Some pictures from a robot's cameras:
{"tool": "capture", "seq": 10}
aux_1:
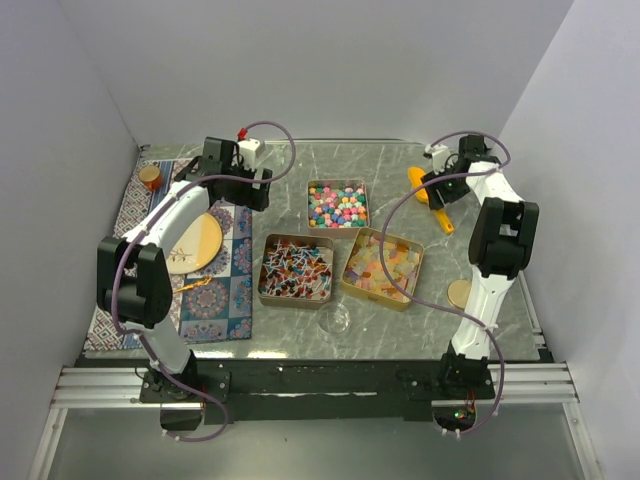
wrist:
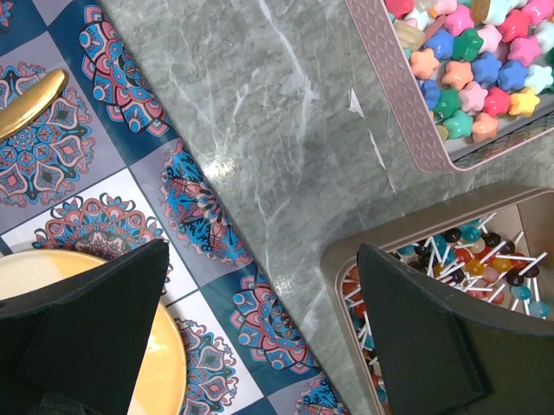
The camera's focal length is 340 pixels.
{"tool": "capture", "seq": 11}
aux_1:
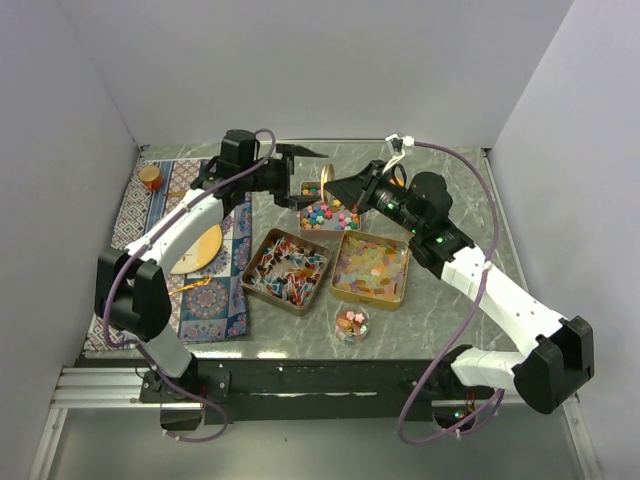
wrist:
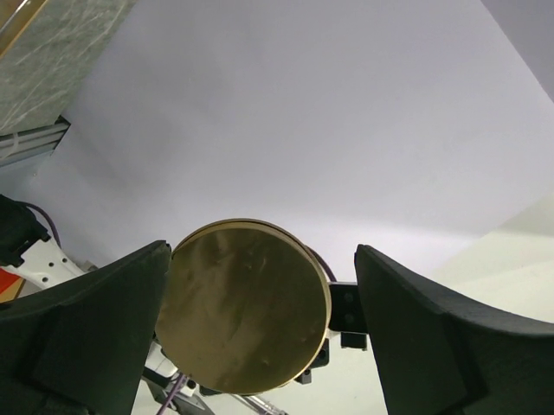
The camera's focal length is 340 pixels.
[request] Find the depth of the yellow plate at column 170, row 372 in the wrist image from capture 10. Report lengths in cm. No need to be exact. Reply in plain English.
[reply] About 28 centimeters.
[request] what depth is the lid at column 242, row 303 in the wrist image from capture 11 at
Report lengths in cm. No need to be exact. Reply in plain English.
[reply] 16 centimeters or so.
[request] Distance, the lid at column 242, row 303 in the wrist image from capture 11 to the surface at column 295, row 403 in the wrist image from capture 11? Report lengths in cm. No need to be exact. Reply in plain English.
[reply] Looks like 102 centimeters.
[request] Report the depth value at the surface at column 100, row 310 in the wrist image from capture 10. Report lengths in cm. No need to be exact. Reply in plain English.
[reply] It's 9 centimeters away.
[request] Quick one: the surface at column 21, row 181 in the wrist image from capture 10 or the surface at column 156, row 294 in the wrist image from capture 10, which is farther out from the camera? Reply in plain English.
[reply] The surface at column 21, row 181 in the wrist image from capture 10, I'd say.
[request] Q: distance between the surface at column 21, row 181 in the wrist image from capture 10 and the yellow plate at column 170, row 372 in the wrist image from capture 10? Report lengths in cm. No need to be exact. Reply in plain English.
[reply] They're about 20 centimeters apart.
